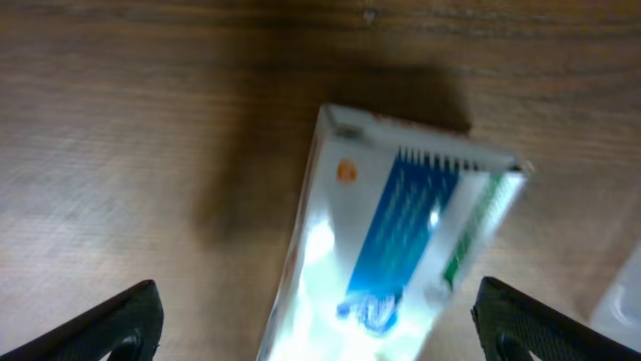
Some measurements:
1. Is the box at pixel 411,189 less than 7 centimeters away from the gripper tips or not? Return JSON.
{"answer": true}
